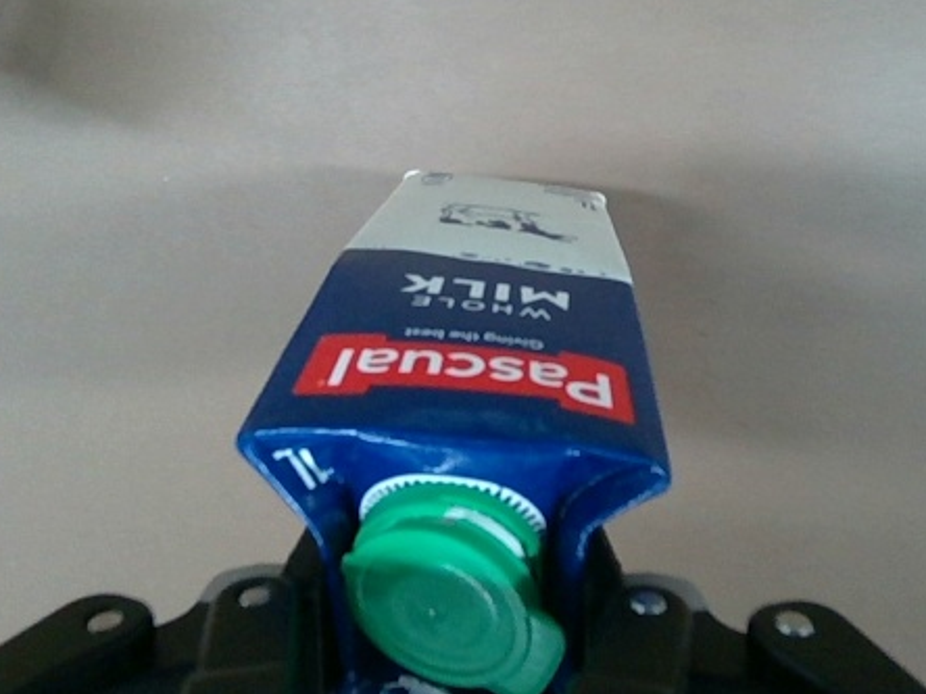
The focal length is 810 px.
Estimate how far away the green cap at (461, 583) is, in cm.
12.3
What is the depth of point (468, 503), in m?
0.120
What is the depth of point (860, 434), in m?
0.407
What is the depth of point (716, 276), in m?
0.395
